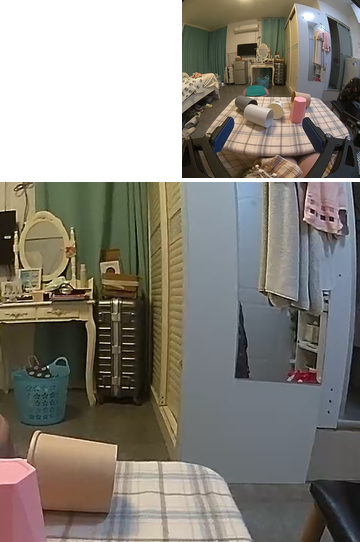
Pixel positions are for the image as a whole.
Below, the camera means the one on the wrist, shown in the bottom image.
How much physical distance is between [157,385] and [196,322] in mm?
1036

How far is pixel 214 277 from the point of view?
1.441 meters

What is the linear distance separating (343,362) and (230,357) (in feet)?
1.741

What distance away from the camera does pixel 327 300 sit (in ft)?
5.010

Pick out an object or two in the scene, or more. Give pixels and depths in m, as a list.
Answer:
- pink cup [9,529]: 0.251 m

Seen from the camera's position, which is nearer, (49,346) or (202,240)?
(202,240)

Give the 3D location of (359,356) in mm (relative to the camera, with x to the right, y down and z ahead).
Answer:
(1458, -123, 2922)

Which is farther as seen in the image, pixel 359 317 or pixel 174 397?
pixel 359 317

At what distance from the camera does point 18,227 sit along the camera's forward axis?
107.06 inches

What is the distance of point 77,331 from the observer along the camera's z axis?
2705 mm

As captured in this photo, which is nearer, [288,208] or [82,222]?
[288,208]

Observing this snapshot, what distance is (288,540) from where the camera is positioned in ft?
3.999

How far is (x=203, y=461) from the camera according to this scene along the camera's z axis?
1557mm

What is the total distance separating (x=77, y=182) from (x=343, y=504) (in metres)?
2.855

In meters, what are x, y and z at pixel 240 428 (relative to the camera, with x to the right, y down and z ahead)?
(0.248, 0.257, 1.550)

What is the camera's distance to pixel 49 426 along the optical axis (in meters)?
2.128

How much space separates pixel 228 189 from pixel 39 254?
1.796 m

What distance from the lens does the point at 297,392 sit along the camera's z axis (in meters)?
1.562
